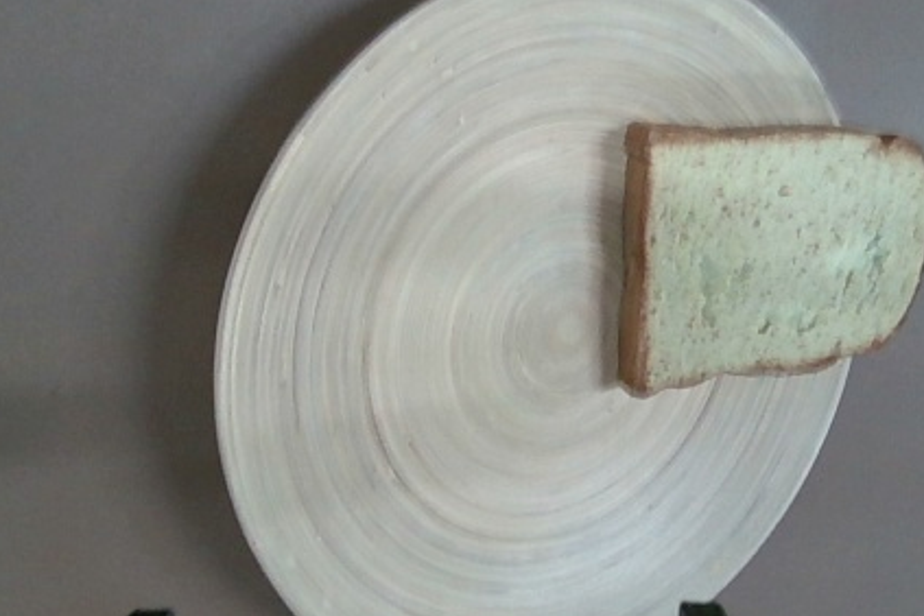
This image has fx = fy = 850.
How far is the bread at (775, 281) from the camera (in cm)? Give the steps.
Actual size ~ 11.0 cm
Endpoints: (774, 371), (777, 129)
Apparent size = sqrt((777 - 774)**2 + (371 - 129)**2) = 242 px
Depth = focal length * actual size / apparent size = 850 * 11.0 / 242 = 38.6 cm
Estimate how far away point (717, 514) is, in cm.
41.7
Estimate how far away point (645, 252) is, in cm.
35.3
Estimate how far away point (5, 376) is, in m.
0.28
